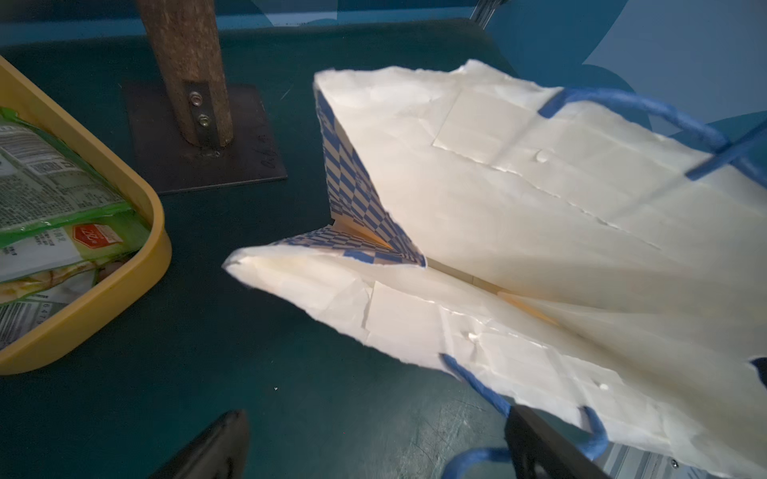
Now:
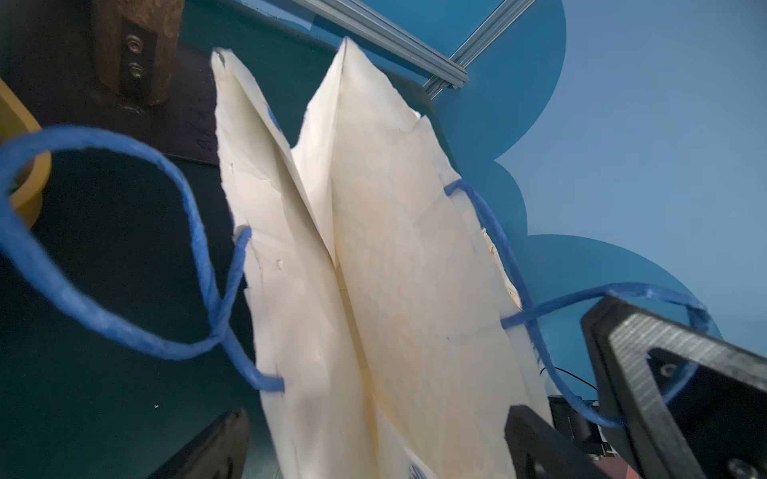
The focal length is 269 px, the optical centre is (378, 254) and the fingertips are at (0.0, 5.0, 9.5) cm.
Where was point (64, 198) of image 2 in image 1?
[184, 238]
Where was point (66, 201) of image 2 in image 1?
[185, 239]
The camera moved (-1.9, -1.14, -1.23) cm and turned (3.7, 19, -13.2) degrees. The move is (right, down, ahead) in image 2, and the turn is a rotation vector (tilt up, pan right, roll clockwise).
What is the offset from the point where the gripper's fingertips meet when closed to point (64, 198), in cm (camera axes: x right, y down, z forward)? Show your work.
Match in image 1: (184, 238)
Lens distortion: small
Corrected for the turn = (184, 238) rotated by (-3.7, -19, 13.2) degrees = (13, 179)
Shift in x = 13 - 64 = -51 px
Pixels from centre = 13 - 378 = -365 px
Depth = (focal length · move right - pixels from centre · move ahead) / shift = (269 · (-1.9) - (-365) · (-1.23)) / (-51) = (-511.1 - 448.95) / (-51) = -960.05 / (-51) = 18.8 cm
Right of the camera ≈ -22.0 cm
Down from the camera ≈ -3.7 cm
From the fingertips = (right, down, depth) - fingertips = (-22.0, -3.7, 18.8) - (0.0, 5.0, 9.5) = (-22.0, -8.7, 9.3) cm
Would the fingertips close on that exact spot? no
